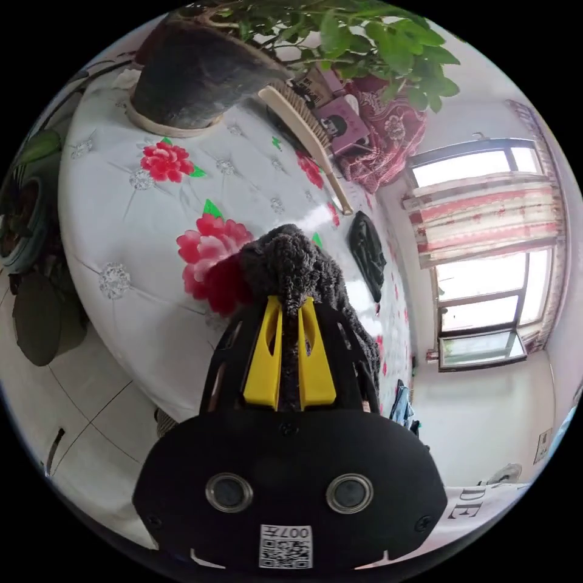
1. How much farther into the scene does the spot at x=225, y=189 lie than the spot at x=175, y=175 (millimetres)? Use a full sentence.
The spot at x=225, y=189 is more remote from the camera than the spot at x=175, y=175 by 66 mm.
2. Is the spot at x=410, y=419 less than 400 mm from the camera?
nope
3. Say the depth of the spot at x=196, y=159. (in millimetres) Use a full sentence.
The camera sees the spot at x=196, y=159 at a depth of 190 mm.
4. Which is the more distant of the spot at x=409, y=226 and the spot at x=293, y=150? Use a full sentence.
Comparing the spot at x=293, y=150 and the spot at x=409, y=226, the more distant object is the spot at x=409, y=226.
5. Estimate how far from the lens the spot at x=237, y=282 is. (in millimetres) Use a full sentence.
In this image, the depth of the spot at x=237, y=282 is roughly 230 mm.
